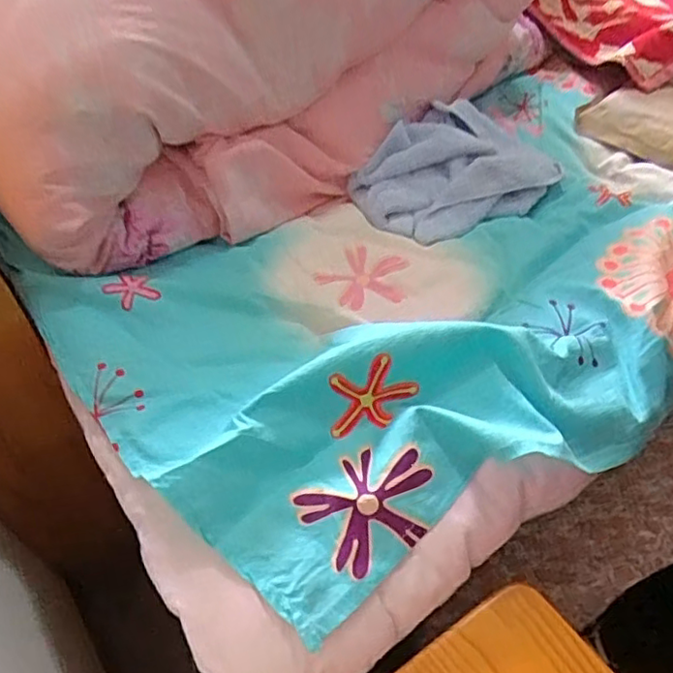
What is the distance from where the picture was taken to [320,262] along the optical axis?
1.962 ft

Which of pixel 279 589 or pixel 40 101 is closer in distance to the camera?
pixel 279 589

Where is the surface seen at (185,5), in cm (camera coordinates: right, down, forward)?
(-12.5, -27.0, 53.9)

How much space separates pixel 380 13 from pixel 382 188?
0.523ft

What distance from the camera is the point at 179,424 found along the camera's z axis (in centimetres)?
46.0

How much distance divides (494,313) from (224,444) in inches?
11.41

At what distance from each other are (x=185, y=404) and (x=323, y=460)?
0.382 feet

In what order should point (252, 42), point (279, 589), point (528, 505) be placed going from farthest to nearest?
1. point (252, 42)
2. point (528, 505)
3. point (279, 589)

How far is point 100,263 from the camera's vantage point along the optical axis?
22.02 inches

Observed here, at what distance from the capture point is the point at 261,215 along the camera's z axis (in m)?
0.635

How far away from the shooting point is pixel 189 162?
0.583 m

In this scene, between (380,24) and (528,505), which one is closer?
(528,505)

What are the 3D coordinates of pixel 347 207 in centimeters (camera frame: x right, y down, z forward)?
(1.0, -13.1, 66.5)

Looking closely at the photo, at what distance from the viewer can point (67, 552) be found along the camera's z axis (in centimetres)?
71.4

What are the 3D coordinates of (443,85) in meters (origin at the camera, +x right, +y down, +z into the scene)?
(0.117, -0.274, 0.726)

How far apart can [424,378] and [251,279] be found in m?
0.189

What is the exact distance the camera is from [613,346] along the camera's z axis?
1.700ft

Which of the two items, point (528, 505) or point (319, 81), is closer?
point (528, 505)

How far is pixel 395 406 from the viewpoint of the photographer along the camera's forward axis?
47.4 centimetres

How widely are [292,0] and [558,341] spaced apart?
0.383 meters

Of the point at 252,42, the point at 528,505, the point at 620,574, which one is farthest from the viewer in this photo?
the point at 620,574

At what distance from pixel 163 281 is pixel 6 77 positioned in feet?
0.671

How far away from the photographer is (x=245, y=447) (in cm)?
41.2
